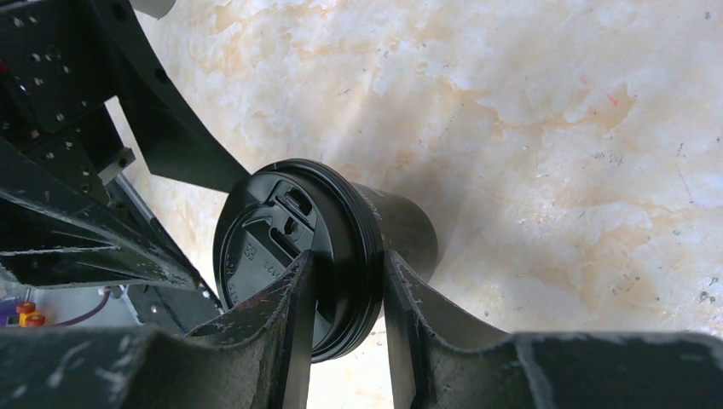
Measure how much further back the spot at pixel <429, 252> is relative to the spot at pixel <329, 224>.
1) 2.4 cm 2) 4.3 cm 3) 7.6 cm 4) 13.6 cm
3) 7.6 cm

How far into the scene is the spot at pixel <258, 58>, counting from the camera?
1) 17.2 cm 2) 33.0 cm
2) 33.0 cm

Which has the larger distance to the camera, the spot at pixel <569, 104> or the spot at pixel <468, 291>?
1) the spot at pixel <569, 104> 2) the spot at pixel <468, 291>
2) the spot at pixel <468, 291>

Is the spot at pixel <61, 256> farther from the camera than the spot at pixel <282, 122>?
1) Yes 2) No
2) No

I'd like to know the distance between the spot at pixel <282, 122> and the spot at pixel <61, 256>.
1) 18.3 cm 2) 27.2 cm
1) 18.3 cm

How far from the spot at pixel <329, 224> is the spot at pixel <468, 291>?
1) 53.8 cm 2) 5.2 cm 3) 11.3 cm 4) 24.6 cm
3) 11.3 cm

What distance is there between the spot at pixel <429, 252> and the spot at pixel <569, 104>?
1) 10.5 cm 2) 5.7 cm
1) 10.5 cm

